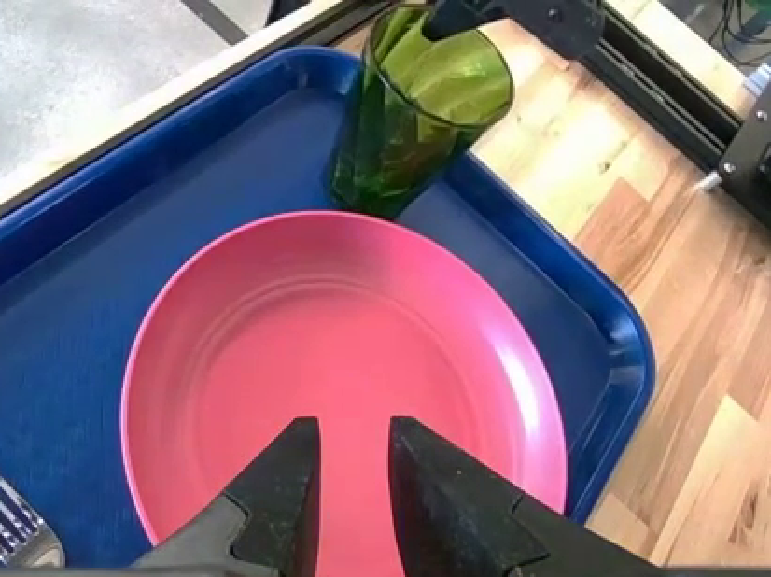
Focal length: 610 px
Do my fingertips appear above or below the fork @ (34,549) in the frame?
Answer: above
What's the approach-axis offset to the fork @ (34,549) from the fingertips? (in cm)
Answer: 13.6
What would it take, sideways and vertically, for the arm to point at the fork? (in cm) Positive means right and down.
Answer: -13.9, 13.4
